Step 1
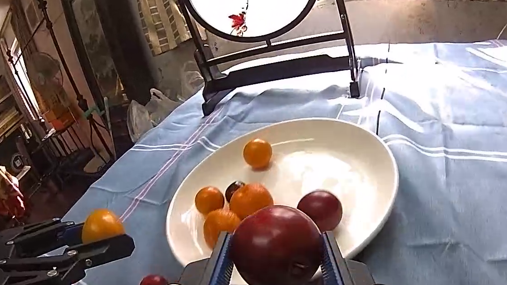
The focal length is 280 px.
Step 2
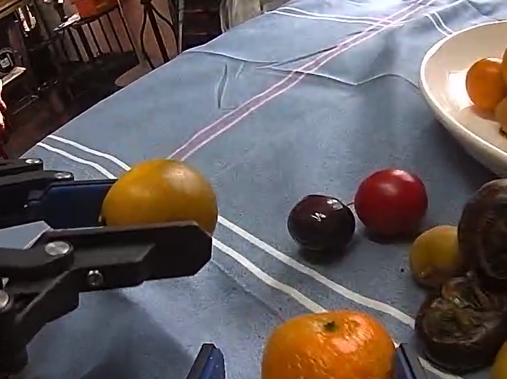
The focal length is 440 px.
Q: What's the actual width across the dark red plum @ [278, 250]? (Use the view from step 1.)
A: The real-world width of the dark red plum @ [278, 250] is close to 1.5 in.
